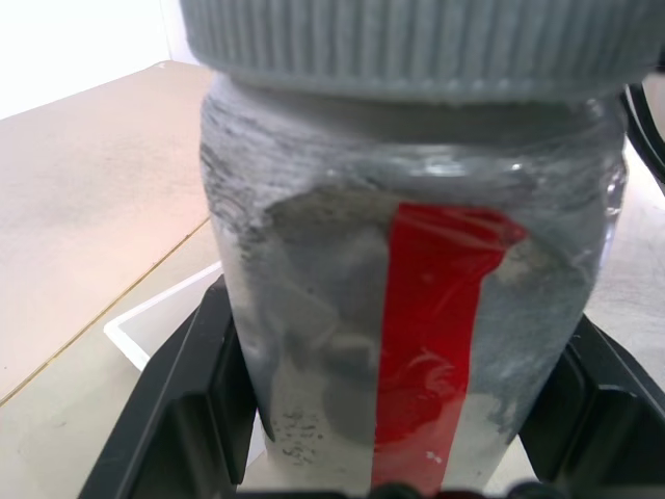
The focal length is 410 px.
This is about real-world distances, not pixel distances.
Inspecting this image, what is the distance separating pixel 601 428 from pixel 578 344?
0.041 ft

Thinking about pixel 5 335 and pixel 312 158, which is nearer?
pixel 312 158

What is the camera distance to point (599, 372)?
61 millimetres

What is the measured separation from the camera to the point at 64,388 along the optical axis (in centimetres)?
22.6

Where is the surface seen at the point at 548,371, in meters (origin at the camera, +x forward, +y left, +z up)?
(0.064, -0.034, -0.019)

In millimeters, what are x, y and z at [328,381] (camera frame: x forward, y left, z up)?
(59, 1, -19)

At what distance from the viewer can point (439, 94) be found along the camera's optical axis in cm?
4.9

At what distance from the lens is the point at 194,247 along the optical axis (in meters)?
0.321

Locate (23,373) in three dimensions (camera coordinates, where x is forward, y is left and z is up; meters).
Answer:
(0.228, 0.174, -0.069)

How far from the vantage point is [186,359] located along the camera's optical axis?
6.2cm

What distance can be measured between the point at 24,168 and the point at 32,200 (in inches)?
2.80

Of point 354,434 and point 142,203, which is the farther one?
point 142,203

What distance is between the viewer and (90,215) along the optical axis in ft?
1.142

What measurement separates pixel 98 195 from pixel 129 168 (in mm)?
52

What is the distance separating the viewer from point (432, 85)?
0.049 metres

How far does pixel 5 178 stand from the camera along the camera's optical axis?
0.394 metres

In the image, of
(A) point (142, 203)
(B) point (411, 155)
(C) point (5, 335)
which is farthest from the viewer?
(A) point (142, 203)

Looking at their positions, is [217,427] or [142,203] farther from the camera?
[142,203]

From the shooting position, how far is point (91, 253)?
0.310 meters

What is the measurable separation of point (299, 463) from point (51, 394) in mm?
217

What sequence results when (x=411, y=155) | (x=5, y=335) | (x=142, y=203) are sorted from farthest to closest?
1. (x=142, y=203)
2. (x=5, y=335)
3. (x=411, y=155)

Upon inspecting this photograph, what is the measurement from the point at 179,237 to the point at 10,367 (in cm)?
13.7

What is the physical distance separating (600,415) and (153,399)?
6.5cm
